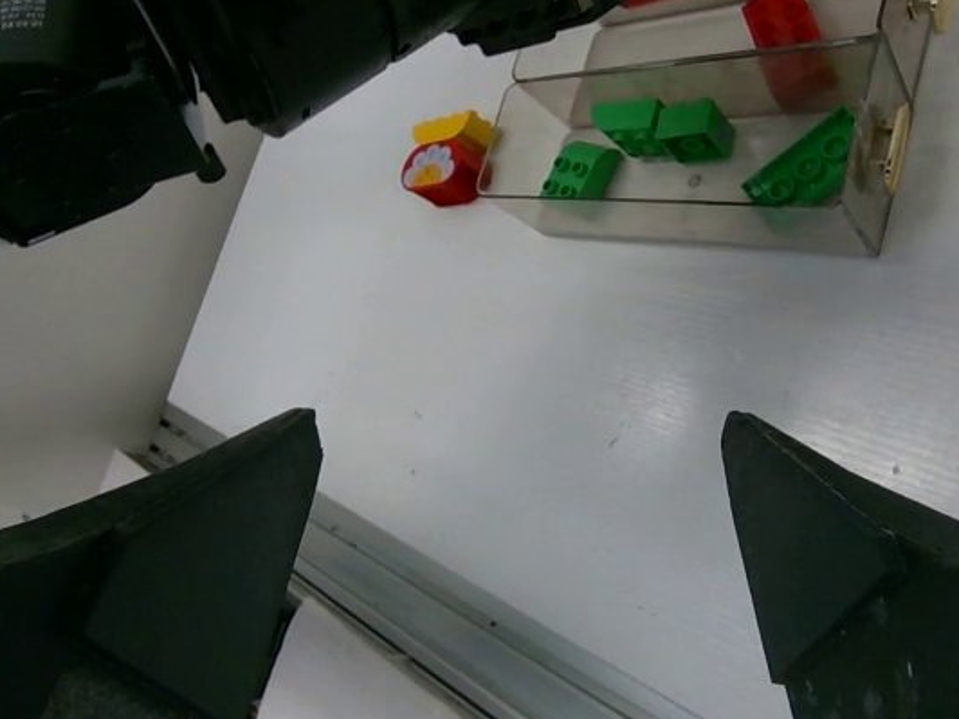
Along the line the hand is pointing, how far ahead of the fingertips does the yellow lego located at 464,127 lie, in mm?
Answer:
~361 mm
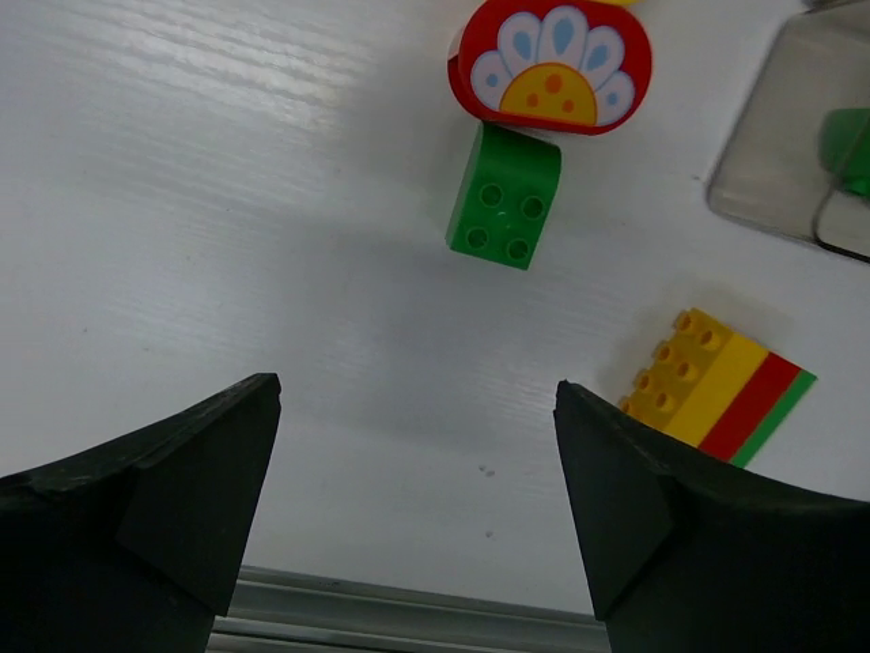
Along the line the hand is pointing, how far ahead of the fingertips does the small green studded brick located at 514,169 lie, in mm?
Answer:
~83 mm
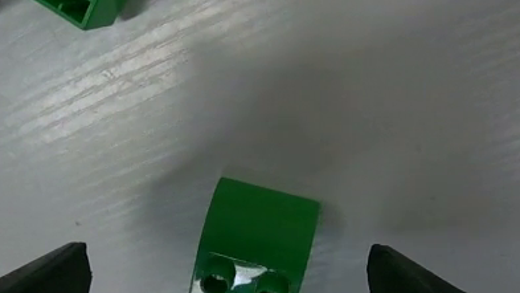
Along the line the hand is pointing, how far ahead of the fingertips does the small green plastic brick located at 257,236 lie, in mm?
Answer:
~6 mm
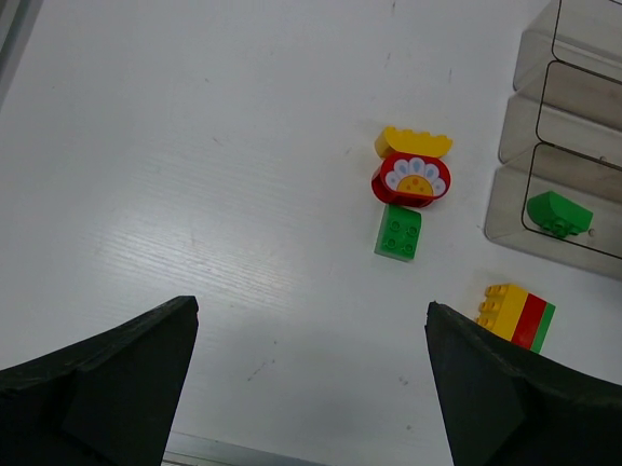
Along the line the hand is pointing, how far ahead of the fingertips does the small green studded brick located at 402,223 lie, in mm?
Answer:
~179 mm
